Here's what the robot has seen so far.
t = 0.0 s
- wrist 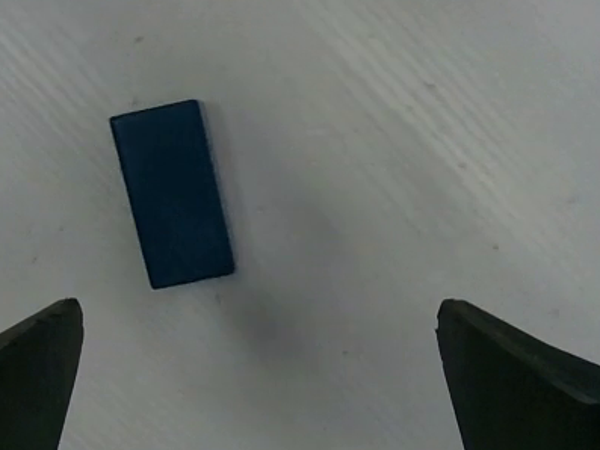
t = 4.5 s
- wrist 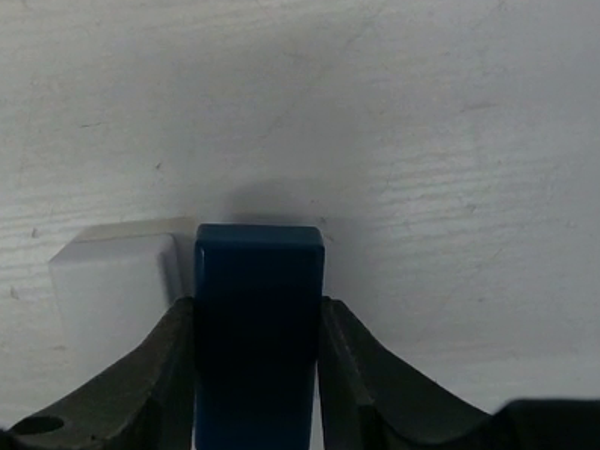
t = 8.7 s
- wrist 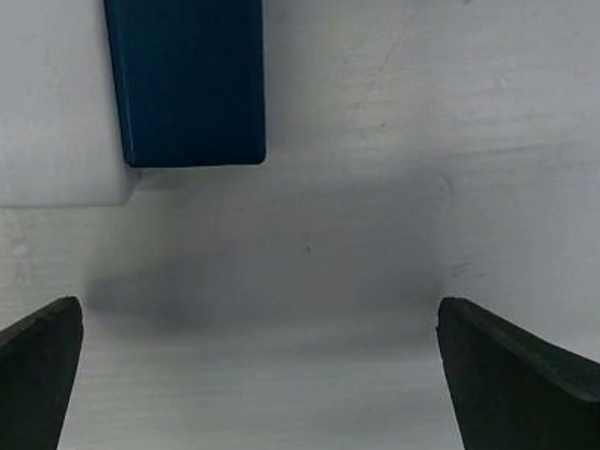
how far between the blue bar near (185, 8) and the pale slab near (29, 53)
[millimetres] Somewhere around 32 mm.
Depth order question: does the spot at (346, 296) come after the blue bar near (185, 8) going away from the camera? Yes.
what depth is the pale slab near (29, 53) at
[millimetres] The camera is 112 mm from the pale slab near (29, 53).
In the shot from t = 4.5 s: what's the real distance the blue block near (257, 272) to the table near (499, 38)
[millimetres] It's about 78 mm.
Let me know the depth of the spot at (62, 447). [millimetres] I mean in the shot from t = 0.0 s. 224 mm.
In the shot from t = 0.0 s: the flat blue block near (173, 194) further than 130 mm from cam Yes.
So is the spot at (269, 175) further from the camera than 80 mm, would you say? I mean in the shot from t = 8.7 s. Yes.
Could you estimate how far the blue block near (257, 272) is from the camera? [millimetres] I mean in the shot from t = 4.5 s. Estimated at 133 mm.
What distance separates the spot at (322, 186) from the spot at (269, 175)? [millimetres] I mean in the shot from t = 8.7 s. 13 mm or so.
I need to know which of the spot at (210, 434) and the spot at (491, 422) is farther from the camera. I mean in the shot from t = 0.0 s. the spot at (210, 434)
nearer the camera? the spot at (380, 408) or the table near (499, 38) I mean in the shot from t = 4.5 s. The spot at (380, 408) is closest.
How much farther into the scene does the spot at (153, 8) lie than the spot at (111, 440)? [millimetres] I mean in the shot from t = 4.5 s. My estimate is 79 mm.
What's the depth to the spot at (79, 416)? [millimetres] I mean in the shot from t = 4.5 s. That's 74 mm.
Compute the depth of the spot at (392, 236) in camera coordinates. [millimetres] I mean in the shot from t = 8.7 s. 146 mm from the camera.
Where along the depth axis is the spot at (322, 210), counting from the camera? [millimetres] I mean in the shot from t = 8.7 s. About 143 mm from the camera.
